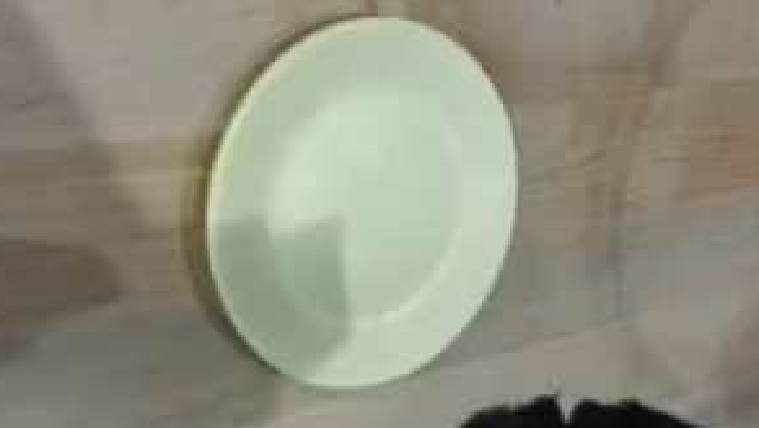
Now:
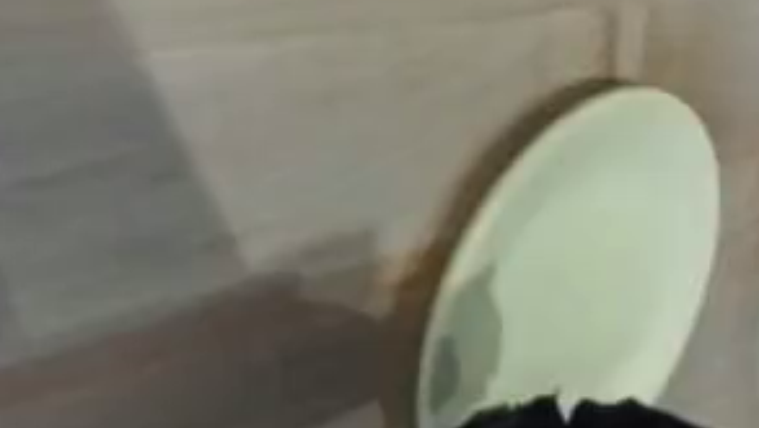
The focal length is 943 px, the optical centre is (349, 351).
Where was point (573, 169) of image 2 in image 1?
[342, 83]
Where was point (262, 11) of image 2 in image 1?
out of view
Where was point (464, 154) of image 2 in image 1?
[232, 62]
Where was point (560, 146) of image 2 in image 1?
[316, 58]
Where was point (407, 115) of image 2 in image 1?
[170, 25]
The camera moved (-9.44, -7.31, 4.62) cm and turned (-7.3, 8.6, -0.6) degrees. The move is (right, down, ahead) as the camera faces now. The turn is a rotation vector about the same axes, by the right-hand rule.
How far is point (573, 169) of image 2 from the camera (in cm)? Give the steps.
Same point in image 1: (342, 83)
Lens distortion: small
With the camera's turn undone = (342, 83) rotated by (7.3, -8.6, 0.6) degrees = (199, -58)
Shift in x = 199 - 573 = -374 px
Pixels from centre = 199 - 349 = -150 px
Depth = (focal length * move right - pixels from centre * move ahead) / shift = (943 * (-9.44) - (-150) * 4.62) / (-374) = (-8901.92 - (-693)) / (-374) = -8208.92 / (-374) = 21.9 cm
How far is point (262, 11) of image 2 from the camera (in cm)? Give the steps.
Same point in image 1: out of view, so can't triangulate
Depth by eye: about 15.4 cm
